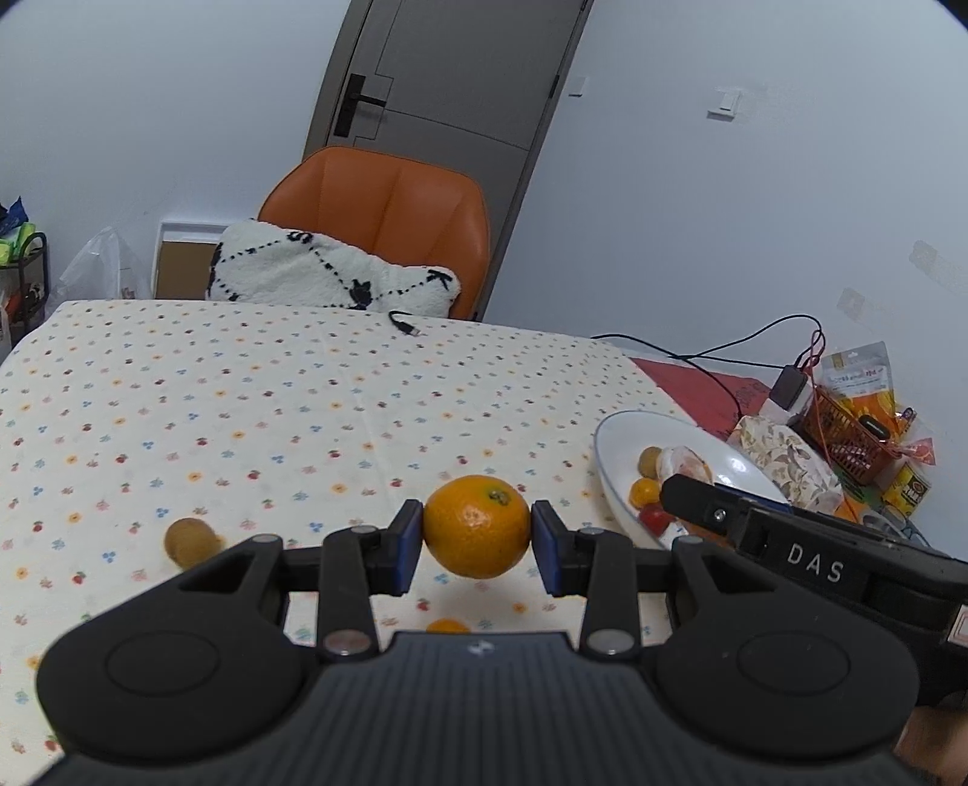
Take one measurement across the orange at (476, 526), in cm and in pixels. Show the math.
True size ≈ 3.4 cm
Endpoints: (476, 474), (476, 578)
Size in the image = 578 - 474 = 104 px
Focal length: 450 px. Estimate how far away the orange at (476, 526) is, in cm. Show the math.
Distance = focal length · true size / size in the image = 450 · 3.4 / 104 = 14.7 cm
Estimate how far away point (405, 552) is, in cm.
11.0
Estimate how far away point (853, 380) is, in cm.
60.7
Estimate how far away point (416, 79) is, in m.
1.264
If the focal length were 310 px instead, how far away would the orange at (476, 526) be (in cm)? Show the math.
Distance = focal length · true size / size in the image = 310 · 3.4 / 104 = 10.1 cm
